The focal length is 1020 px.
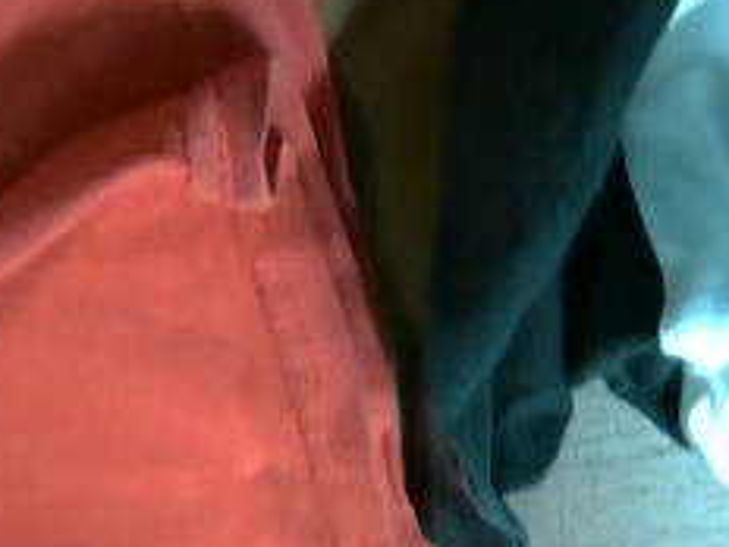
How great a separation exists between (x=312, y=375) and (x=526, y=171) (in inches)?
2.35

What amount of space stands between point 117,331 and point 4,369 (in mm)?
24

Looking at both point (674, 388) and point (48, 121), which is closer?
point (48, 121)

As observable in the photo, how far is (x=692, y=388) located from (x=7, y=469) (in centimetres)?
13.6

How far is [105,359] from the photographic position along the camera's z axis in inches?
7.39

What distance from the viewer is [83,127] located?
16.7 centimetres

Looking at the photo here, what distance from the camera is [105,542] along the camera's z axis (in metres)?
0.211

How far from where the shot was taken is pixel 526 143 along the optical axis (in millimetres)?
156

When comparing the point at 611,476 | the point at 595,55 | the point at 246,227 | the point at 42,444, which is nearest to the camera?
the point at 595,55

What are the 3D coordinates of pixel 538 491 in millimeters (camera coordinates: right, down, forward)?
(38, 49, 229)

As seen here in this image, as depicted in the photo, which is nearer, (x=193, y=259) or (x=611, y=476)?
(x=193, y=259)

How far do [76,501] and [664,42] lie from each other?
0.141 meters

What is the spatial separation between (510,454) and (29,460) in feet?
0.309

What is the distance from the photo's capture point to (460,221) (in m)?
0.160

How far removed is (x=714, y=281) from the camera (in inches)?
6.21

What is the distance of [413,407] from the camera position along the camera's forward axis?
0.639 feet

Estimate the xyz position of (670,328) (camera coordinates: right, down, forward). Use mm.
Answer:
(46, 8, 158)

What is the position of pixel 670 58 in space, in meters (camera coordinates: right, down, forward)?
(0.050, -0.035, 0.172)

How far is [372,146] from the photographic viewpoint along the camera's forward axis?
18.2cm

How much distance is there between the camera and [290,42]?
165 millimetres

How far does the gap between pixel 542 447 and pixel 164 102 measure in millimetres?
92

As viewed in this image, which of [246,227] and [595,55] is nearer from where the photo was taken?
[595,55]

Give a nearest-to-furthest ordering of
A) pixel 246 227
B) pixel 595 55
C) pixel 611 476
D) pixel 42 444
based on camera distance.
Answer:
1. pixel 595 55
2. pixel 246 227
3. pixel 42 444
4. pixel 611 476
